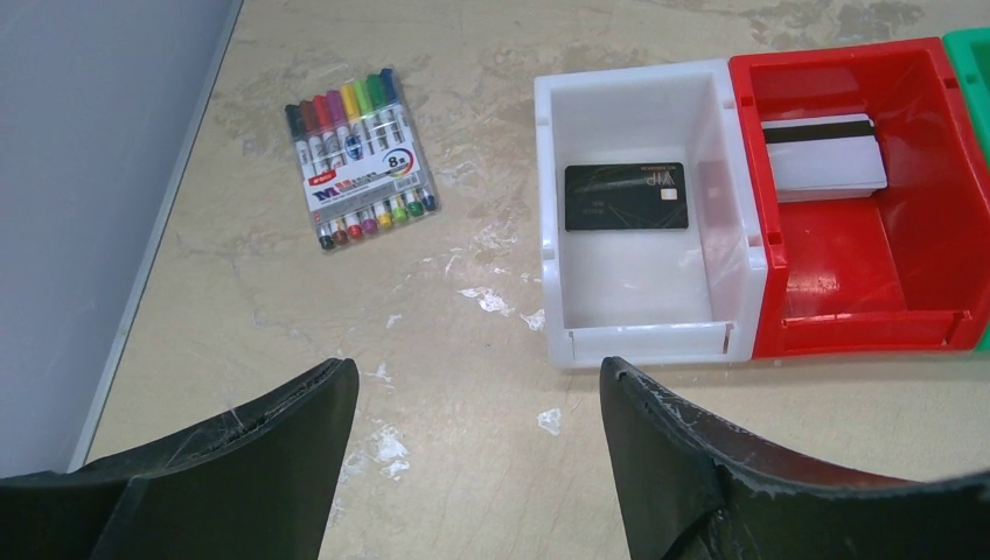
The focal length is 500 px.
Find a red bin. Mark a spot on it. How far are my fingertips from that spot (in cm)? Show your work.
Where the fingertips would meet: at (476, 370), depth: about 14.8 cm
Red bin: at (878, 280), depth: about 32.6 cm
Forward = object depth - fingertip depth = 32.6 - 14.8 = 17.8 cm
Right of the fingertips: about 25.5 cm
Down from the fingertips: about -2.8 cm
Distance = sqrt(forward^2 + right^2 + down^2) = sqrt(17.8^2 + 25.5^2 + (-2.8)^2) = 31.2 cm
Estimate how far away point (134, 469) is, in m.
0.066
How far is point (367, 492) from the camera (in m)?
0.331
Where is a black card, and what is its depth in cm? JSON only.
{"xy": [631, 195], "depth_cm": 36.7}
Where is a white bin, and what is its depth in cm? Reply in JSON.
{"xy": [650, 291], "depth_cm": 34.7}
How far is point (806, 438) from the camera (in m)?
0.306
